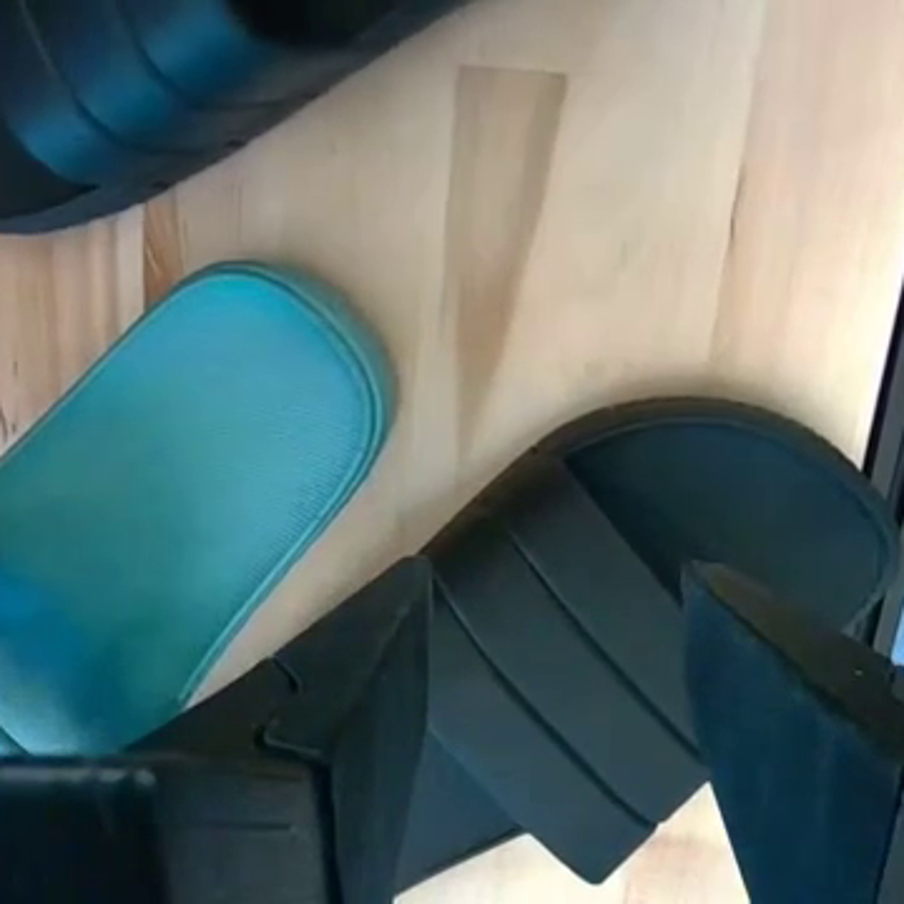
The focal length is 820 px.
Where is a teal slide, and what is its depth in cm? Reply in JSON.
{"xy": [114, 566], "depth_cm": 25.5}
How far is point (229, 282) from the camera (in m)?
0.240
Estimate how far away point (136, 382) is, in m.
0.247
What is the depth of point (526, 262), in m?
0.246
